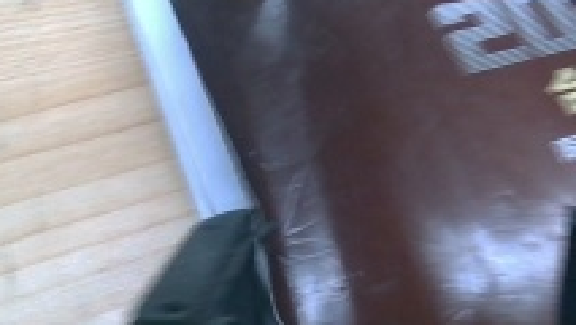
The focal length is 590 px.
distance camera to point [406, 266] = 10.0 cm.
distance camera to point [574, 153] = 12.0 cm.
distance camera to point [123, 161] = 13.8 cm.
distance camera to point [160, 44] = 14.3 cm.
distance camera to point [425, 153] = 11.7 cm.
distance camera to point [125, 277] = 12.3 cm.
